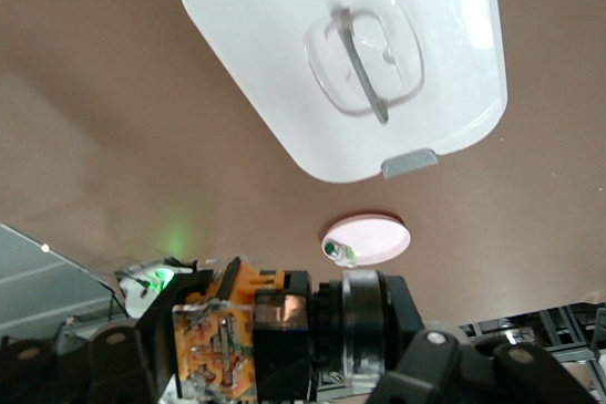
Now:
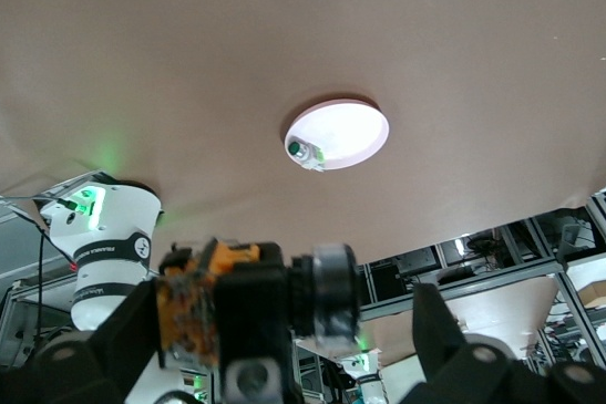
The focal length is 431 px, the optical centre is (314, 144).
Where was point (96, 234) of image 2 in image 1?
hidden
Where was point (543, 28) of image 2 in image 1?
[542, 167]
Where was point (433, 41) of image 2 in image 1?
[447, 176]
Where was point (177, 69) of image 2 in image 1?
[240, 191]
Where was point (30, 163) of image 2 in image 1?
[118, 249]
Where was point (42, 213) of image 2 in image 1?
[121, 285]
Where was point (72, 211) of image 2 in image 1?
[145, 288]
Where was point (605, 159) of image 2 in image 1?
out of view
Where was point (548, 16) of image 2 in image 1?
[545, 160]
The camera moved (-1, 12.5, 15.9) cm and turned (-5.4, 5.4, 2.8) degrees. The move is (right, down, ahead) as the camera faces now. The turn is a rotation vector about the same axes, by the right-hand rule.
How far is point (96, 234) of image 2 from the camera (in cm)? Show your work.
Same point in image 1: hidden, so can't triangulate
Estimated depth ≈ 73.6 cm
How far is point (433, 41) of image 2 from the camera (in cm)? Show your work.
Same point in image 1: (447, 176)
Lens distortion: small
Without the rotation = (447, 176) rotated by (5.4, -5.4, -2.8) degrees = (404, 130)
Parallax in y = 130 - 41 = 89 px
Pixels from centre = 130 - 144 = -14 px
Depth = (focal length * move down - pixels from centre * move ahead) / parallax = (431 * 12.5 - (-14) * 15.9) / 89 = (5387.5 - (-222.6)) / 89 = 5610.1 / 89 = 63.0 cm
